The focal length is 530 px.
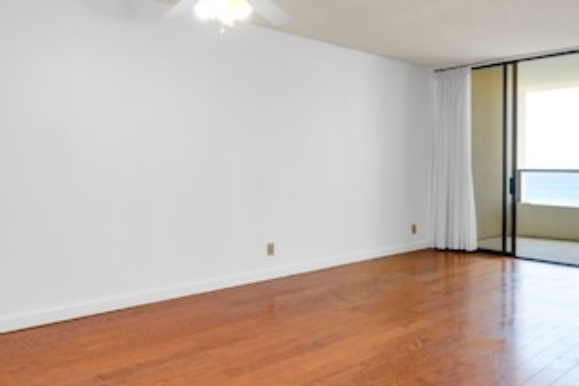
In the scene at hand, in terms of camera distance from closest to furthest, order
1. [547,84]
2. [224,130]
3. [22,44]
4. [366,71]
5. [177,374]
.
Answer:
1. [177,374]
2. [22,44]
3. [224,130]
4. [366,71]
5. [547,84]

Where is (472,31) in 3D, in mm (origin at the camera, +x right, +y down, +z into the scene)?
(1710, -1499, 4701)

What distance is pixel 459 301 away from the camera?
13.5 ft

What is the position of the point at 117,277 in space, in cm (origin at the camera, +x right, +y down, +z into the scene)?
(-126, 62, 412)

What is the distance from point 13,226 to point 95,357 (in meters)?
1.13

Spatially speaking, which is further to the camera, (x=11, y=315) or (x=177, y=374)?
(x=11, y=315)

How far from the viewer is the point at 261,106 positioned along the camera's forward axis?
16.1 feet

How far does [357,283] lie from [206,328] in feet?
5.55

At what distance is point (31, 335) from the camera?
3.57 meters

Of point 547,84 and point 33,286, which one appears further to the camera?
point 547,84

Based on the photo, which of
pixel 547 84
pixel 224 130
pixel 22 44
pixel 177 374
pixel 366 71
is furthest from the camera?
pixel 547 84

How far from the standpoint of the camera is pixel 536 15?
13.5 ft

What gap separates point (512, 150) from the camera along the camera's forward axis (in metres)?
6.05

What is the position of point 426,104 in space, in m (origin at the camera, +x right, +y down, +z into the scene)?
(1.79, -1.14, 6.62)

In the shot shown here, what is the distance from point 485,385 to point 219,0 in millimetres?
2441

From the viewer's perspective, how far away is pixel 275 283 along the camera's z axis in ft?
16.0

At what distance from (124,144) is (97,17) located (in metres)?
0.94

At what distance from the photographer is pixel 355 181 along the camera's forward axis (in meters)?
5.86

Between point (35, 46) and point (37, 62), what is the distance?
0.11 metres

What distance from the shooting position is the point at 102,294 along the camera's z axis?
13.3 ft

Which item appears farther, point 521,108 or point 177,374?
point 521,108

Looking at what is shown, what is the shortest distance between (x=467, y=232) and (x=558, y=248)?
4.42 ft

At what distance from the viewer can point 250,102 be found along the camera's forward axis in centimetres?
484
